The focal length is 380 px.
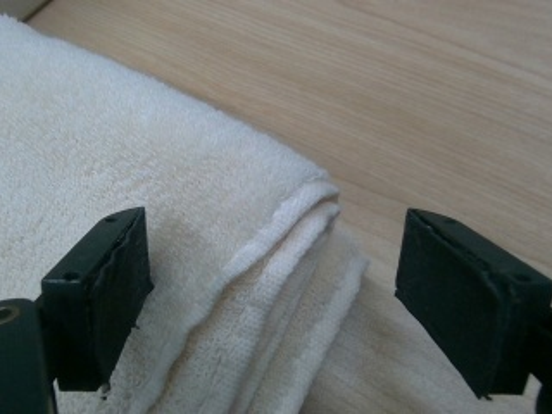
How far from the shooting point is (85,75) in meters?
0.110

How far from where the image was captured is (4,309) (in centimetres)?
5.8

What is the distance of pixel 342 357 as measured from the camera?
12.2 cm

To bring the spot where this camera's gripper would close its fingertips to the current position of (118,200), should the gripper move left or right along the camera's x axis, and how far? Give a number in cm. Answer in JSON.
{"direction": "left", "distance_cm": 4.2}

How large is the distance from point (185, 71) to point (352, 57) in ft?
0.266

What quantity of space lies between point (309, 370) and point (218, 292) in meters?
0.036

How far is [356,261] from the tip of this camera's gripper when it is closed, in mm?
28

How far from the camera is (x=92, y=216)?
97 millimetres

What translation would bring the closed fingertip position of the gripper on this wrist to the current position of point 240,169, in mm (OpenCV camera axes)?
(-7, -18, -16)

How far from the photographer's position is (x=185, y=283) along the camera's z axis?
9.2cm

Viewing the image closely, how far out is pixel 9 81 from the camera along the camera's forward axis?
110mm

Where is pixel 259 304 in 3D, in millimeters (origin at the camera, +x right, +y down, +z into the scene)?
(-4, 23, 89)

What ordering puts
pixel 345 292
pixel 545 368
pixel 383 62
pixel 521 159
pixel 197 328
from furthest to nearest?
pixel 383 62
pixel 521 159
pixel 345 292
pixel 197 328
pixel 545 368

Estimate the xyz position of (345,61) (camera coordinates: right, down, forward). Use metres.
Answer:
(0.032, -0.068, 0.179)

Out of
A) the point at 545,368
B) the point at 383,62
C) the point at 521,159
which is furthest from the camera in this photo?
the point at 383,62

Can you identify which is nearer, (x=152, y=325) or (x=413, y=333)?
(x=152, y=325)

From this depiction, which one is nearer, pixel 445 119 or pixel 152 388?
pixel 152 388

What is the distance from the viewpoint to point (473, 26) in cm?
18.5

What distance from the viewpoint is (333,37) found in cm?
18.7

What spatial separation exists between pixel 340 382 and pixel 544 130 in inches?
4.96

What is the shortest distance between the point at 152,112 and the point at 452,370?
0.390 feet

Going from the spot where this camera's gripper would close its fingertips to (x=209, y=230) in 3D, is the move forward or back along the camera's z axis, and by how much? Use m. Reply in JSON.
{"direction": "back", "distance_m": 0.018}

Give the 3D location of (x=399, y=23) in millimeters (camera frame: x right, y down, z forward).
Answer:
(60, -90, 189)

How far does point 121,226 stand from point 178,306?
1.05 inches

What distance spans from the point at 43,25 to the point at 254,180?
200 millimetres

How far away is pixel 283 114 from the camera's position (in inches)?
6.57

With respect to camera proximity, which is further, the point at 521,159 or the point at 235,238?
the point at 521,159
